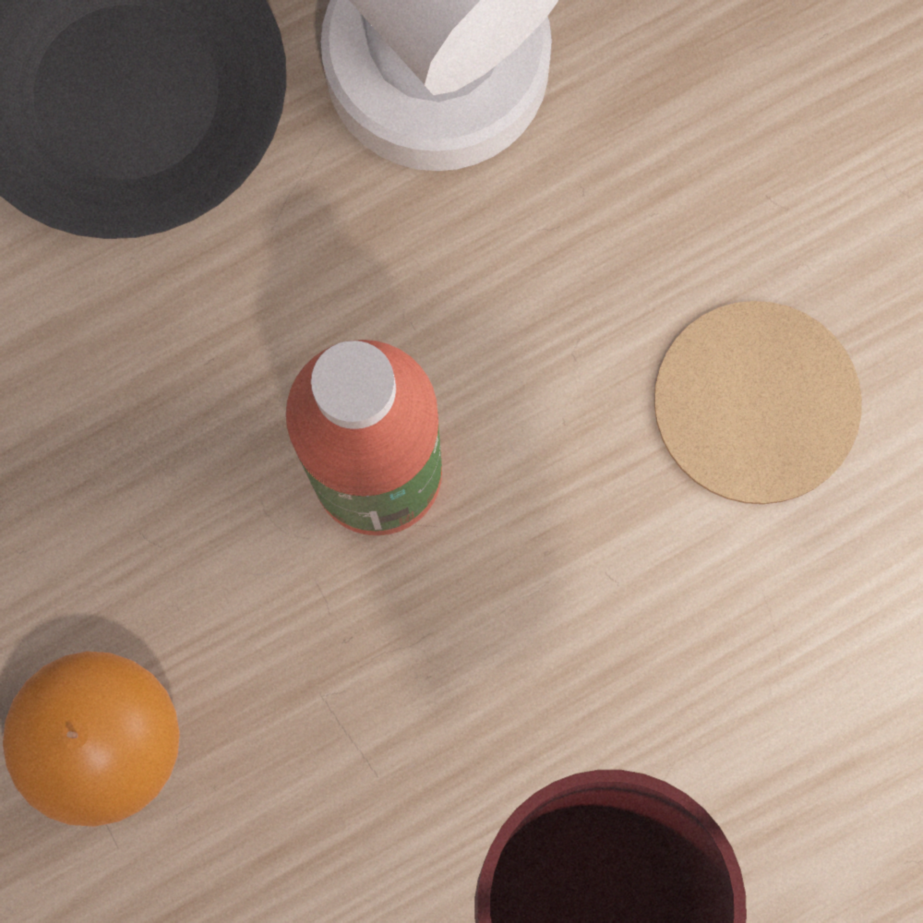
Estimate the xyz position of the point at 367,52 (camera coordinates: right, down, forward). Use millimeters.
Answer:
(-43, -188, 855)

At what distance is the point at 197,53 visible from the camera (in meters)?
0.888

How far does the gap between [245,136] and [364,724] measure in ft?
0.912

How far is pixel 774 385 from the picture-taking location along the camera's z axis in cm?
85.7

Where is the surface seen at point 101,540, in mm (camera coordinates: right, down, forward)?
(-164, 36, 849)

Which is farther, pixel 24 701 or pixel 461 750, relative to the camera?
pixel 461 750

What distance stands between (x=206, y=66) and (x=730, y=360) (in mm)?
285

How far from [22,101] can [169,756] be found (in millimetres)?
321

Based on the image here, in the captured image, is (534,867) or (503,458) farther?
(503,458)

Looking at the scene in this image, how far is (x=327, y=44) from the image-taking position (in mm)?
857

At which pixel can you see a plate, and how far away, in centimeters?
(134, 109), 88.3 centimeters

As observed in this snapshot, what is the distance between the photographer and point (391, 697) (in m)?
0.836

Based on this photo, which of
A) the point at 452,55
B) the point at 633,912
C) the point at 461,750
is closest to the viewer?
the point at 633,912

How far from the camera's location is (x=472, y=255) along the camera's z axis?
87.4 cm

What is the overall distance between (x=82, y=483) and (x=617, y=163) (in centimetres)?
29.2

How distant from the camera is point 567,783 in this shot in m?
0.459

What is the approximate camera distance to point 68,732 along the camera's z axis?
0.756 metres

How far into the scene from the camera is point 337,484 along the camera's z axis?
723mm

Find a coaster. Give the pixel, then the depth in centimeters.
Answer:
[758, 402], 85.6 centimeters
